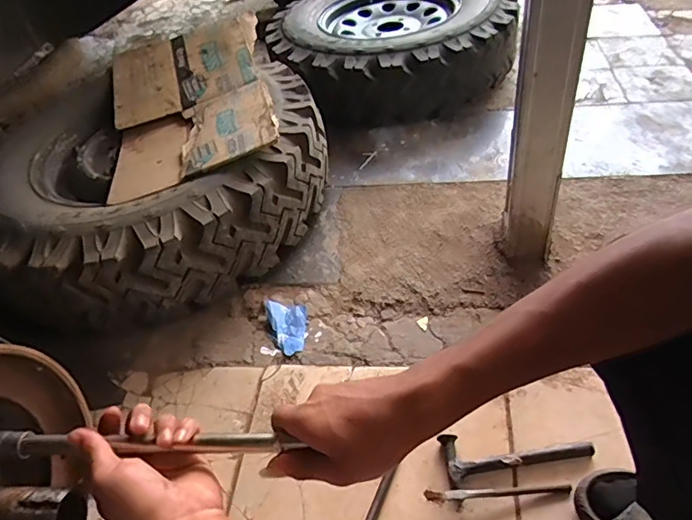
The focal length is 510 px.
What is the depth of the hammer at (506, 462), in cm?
72.6
